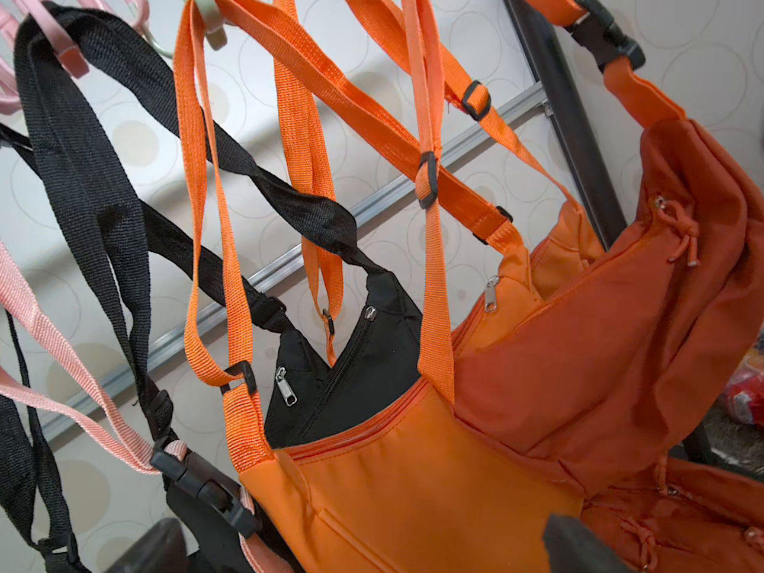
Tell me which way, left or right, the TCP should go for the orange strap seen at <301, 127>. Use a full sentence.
Aligning the TCP with the orange strap seen at <301, 127> requires a shift to the left.
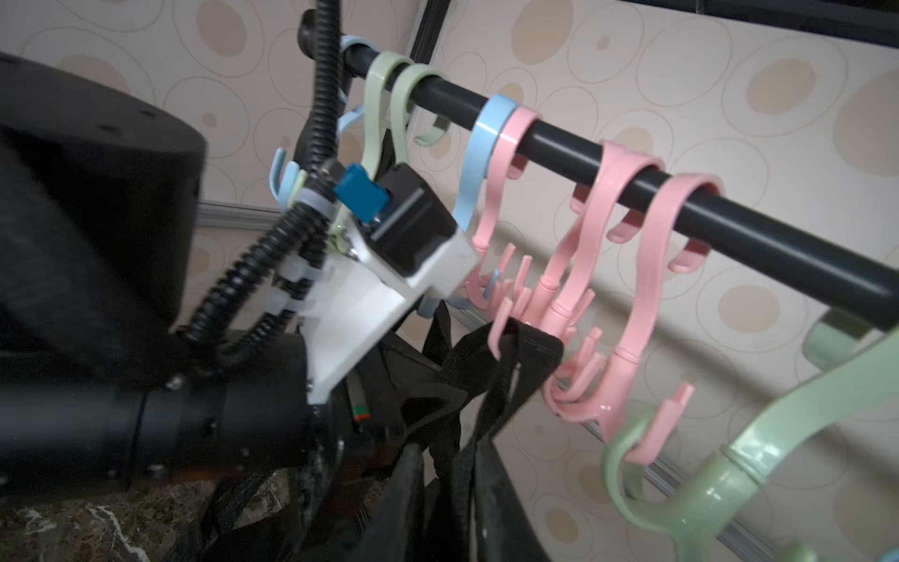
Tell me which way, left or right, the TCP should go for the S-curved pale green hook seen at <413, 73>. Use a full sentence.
Aligning the TCP with the S-curved pale green hook seen at <413, 73> requires a shift to the left.
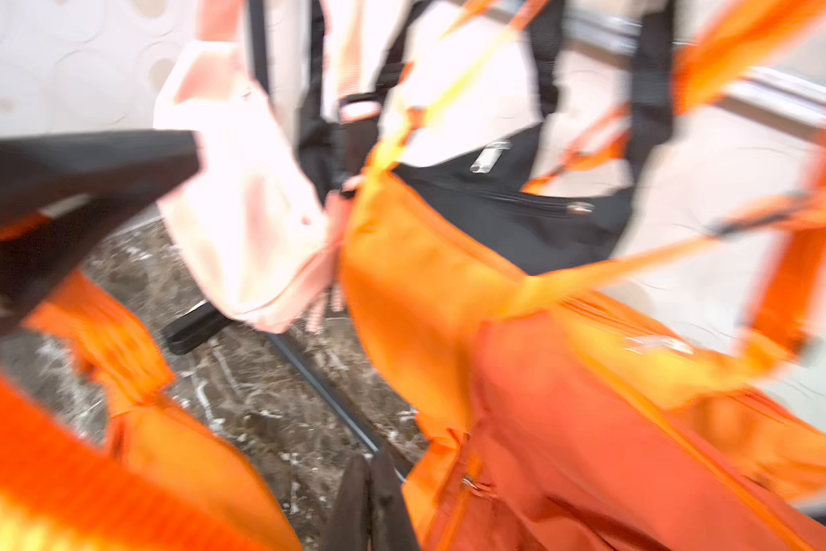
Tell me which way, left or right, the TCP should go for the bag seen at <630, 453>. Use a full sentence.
Aligning the TCP with the bag seen at <630, 453> requires a shift to the right.
